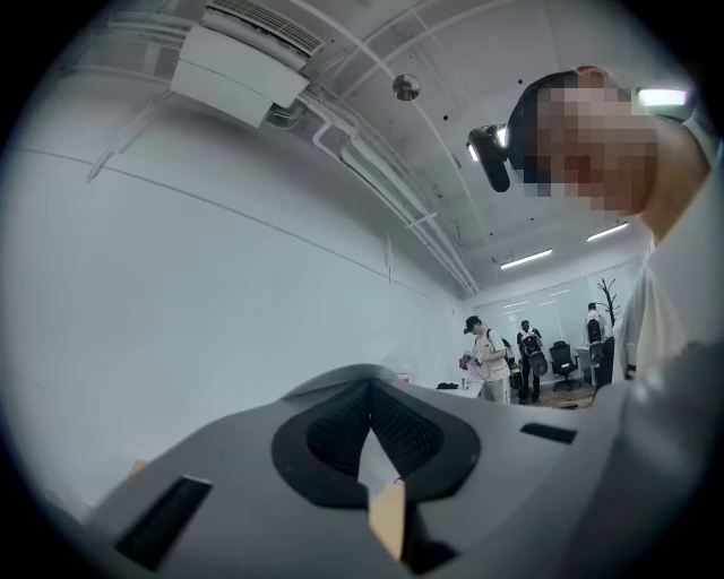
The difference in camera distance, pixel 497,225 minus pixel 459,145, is 1.5 m.
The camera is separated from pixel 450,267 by 3.0 m.
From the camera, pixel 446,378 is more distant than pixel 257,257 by 1.6 m.
